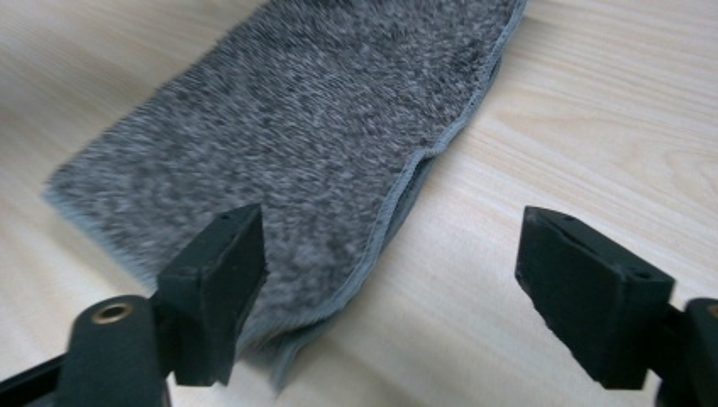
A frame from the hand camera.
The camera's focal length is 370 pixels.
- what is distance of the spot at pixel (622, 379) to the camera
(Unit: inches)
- roughly 2.6 in
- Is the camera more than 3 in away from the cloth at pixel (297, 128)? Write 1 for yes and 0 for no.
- 1
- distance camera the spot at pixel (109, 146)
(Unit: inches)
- roughly 6.9 in
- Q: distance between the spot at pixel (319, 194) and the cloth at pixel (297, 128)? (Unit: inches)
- roughly 1.6 in
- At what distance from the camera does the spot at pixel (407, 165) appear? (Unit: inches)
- roughly 6.5 in
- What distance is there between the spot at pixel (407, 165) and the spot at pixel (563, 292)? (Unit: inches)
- roughly 3.8 in
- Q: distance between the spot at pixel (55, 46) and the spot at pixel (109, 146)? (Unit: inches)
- roughly 5.4 in
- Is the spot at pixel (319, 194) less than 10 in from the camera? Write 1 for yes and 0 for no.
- 1
